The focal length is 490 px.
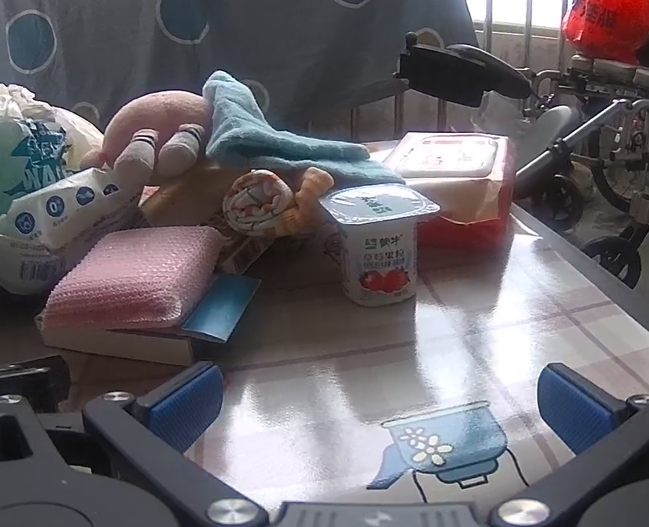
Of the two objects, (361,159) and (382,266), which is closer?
(382,266)

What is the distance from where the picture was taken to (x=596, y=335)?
0.271 metres

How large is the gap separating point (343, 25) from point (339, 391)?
142.9 cm

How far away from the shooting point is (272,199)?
31.9 centimetres

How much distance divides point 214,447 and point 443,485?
106 mm

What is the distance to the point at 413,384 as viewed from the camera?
251 mm

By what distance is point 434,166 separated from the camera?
0.393 meters

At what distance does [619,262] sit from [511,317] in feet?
2.865

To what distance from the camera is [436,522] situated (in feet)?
0.180

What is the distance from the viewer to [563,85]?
3.948 ft

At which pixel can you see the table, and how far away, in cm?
(504,325), 29.1 cm

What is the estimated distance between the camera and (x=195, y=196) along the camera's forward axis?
0.377m

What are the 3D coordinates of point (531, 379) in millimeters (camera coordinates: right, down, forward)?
(110, 63, 244)

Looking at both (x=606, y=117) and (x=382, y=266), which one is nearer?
(x=382, y=266)

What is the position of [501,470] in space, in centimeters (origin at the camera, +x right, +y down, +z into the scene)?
(7.5, 9.1, 19.1)

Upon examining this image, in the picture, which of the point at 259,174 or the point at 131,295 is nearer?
the point at 131,295

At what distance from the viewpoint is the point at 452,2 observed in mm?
1395

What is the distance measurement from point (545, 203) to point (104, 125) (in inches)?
56.81
